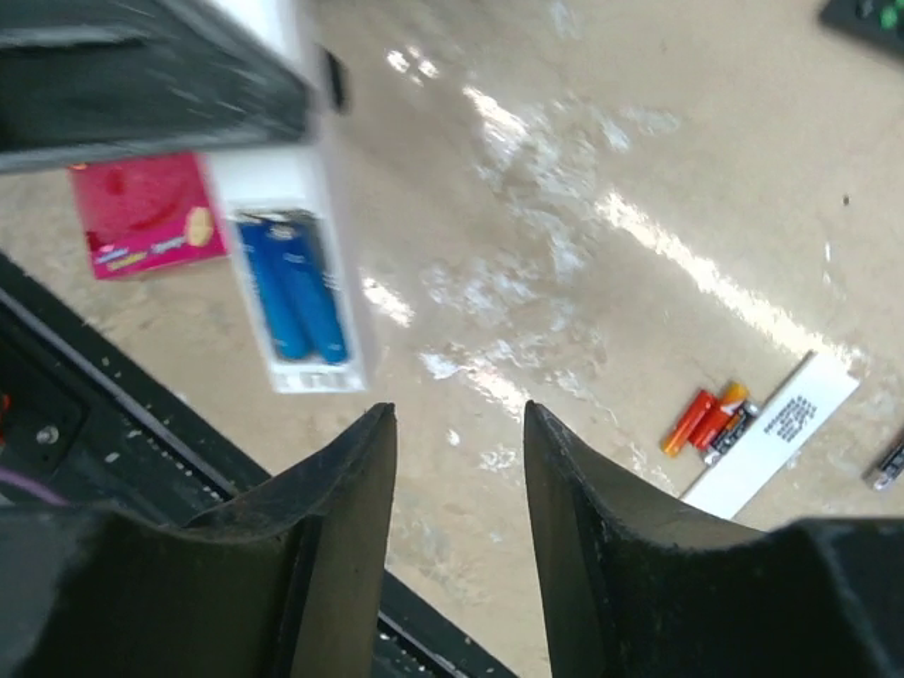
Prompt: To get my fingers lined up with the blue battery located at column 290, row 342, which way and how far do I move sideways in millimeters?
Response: Left 49 millimeters.

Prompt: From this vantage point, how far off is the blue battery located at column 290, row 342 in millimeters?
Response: ~160 millimeters.

